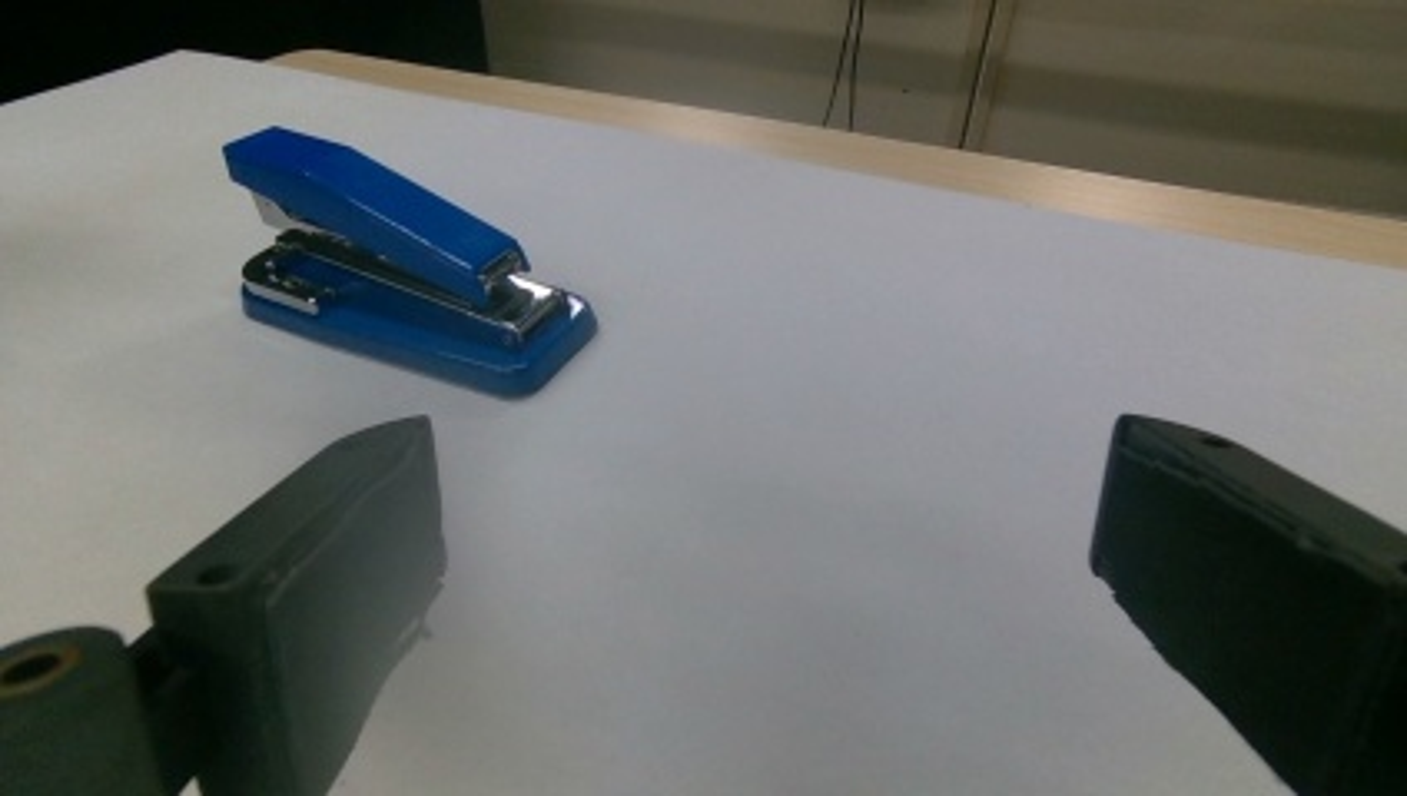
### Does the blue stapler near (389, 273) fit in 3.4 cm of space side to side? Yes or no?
no

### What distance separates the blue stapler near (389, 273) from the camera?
0.24 m

